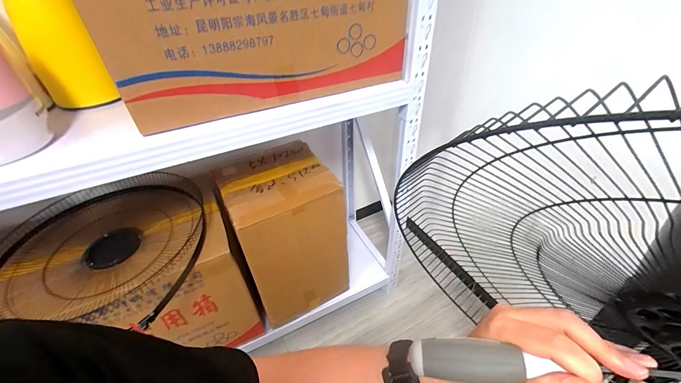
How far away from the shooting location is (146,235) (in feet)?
2.867

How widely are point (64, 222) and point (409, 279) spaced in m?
1.305

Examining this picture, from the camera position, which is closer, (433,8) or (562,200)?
(562,200)

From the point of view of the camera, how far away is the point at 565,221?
241mm

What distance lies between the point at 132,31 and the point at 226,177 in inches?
19.83

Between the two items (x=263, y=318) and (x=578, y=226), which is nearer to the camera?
(x=578, y=226)

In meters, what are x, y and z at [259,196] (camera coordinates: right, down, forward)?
(-0.225, 0.015, 0.832)

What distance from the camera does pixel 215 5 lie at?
1.659ft

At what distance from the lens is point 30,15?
598 mm

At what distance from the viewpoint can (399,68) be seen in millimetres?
726

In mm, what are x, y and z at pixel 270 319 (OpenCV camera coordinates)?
(-248, 451, 1060)

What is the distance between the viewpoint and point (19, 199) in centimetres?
51.6

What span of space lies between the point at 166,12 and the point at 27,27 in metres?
0.379

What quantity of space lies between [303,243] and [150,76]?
582 mm

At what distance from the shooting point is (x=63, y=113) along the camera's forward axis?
0.715 metres

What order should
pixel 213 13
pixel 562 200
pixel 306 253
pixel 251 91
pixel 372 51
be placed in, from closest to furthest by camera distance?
1. pixel 562 200
2. pixel 213 13
3. pixel 251 91
4. pixel 372 51
5. pixel 306 253

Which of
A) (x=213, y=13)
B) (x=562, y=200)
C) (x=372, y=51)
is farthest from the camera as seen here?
(x=372, y=51)

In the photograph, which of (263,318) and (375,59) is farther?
(263,318)

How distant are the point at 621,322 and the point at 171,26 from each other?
0.695 meters

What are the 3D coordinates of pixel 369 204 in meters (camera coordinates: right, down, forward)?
(0.162, 0.074, 1.705)

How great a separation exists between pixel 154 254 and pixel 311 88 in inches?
23.69

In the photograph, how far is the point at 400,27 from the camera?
666 mm

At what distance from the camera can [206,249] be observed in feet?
2.581
